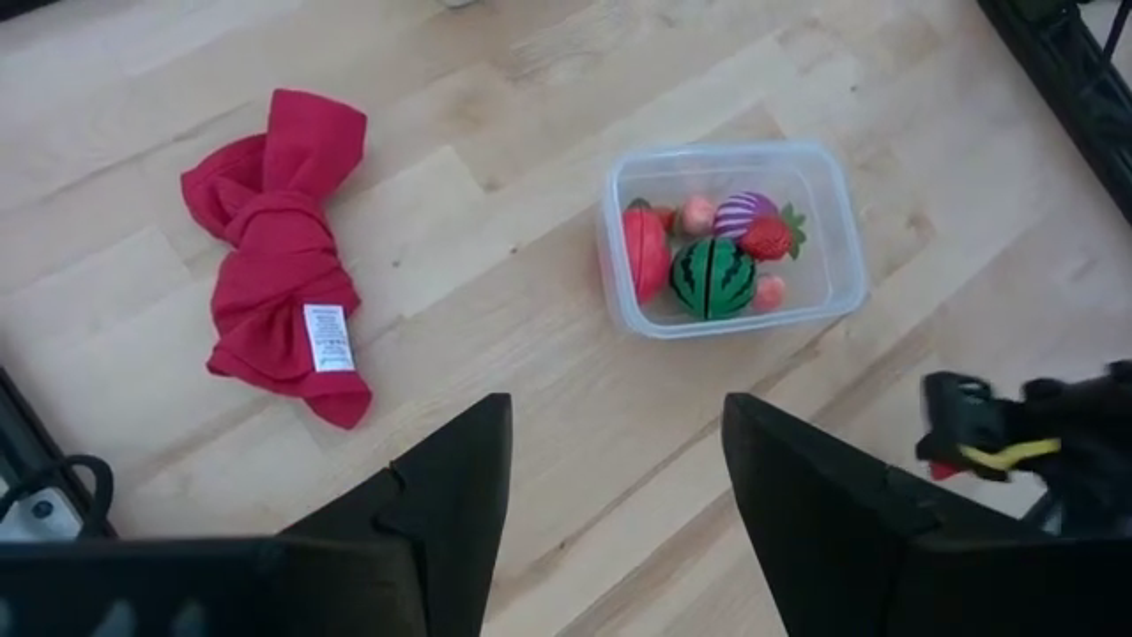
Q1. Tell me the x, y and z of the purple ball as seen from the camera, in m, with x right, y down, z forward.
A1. (0.130, -0.088, 0.425)

